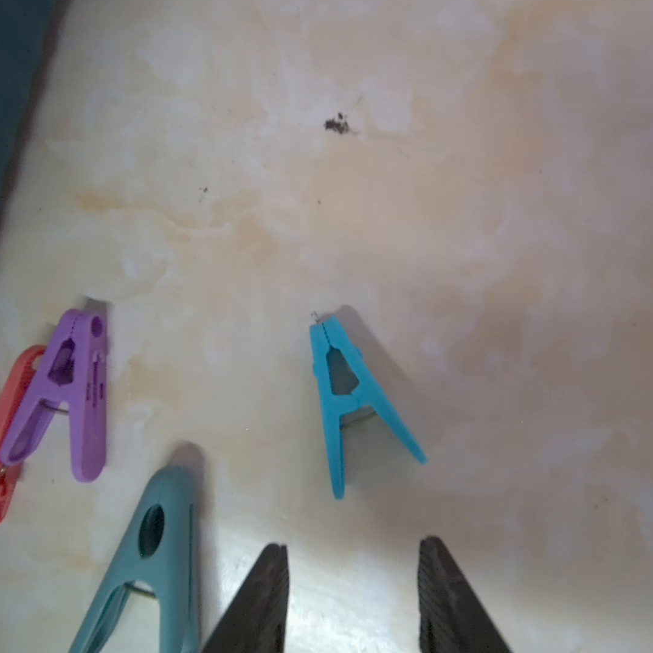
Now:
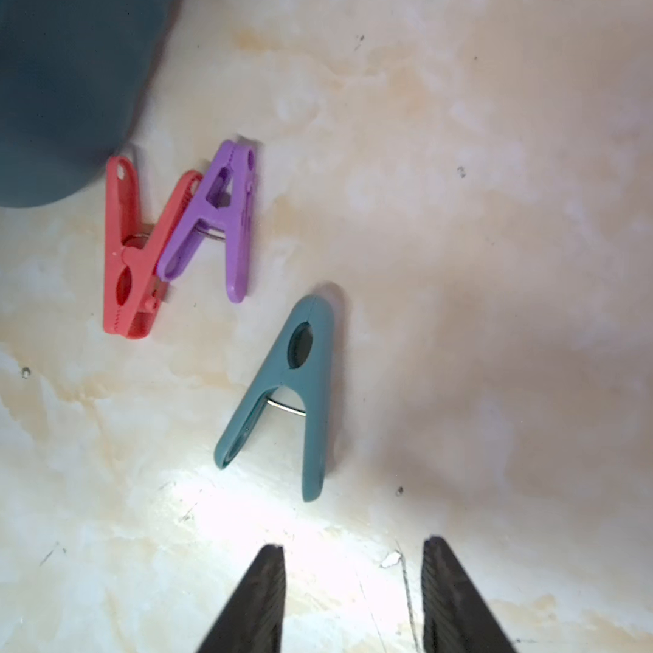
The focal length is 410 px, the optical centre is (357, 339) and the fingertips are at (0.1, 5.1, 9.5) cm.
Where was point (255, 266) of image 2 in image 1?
[112, 435]
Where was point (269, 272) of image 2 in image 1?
[127, 438]
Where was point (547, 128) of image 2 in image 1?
[396, 266]
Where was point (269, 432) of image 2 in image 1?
[136, 619]
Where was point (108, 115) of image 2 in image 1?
out of view
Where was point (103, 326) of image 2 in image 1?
out of view
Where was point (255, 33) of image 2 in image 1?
[97, 192]
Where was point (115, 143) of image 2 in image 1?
out of view
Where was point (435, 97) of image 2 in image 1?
[283, 243]
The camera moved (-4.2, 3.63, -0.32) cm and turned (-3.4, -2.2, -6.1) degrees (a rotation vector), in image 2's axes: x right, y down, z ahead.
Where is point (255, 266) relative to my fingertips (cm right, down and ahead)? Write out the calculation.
Match in image 1: (112, 435)
Lens distortion: small
Without the rotation = (112, 435) rotated by (3.4, 2.2, 6.1) degrees = (128, 383)
Parallax in x = 128 - 255 = -127 px
Pixels from centre = 128 - 357 = -229 px
Depth = (focal length * move right - pixels from centre * move ahead) / parallax = (410 * (-4.2) - (-229) * (-0.32)) / (-127) = (-1722 - 73.28) / (-127) = -1795.28 / (-127) = 14.1 cm
Right of the camera ~ -3.5 cm
Down from the camera ~ -2.3 cm
Offset = (right, down, depth) - fingertips = (-3.5, -2.3, 14.1) - (0.1, 5.1, 9.5) = (-3.6, -7.4, 4.6) cm
Is that point where the fingertips would close? no
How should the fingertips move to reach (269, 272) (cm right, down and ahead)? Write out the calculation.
Match in image 1: (127, 438)
Lens distortion: small
Without the rotation = (127, 438) rotated by (3.4, 2.2, 6.1) degrees = (142, 388)
Parallax in x = 142 - 269 = -127 px
Pixels from centre = 142 - 357 = -215 px
Depth = (focal length * move right - pixels from centre * move ahead) / parallax = (410 * (-4.2) - (-215) * (-0.32)) / (-127) = (-1722 - 68.8) / (-127) = -1790.8 / (-127) = 14.1 cm
Right of the camera = (x - centre x) * depth / focal length = (269 - 357) * 14.1 / 410 = -3.0 cm
Down from the camera = (y - centre y) * depth / focal length = (272 - 339) * 14.1 / 410 = -2.3 cm
Offset = (right, down, depth) - fingertips = (-3.0, -2.3, 14.1) - (0.1, 5.1, 9.5) = (-3.1, -7.4, 4.6) cm
Is that point where the fingertips would close? no
